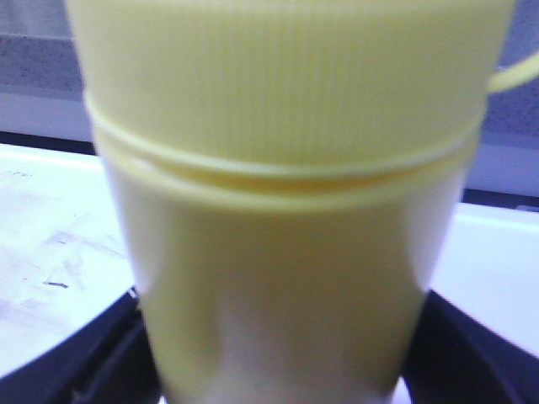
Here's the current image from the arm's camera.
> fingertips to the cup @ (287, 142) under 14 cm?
yep
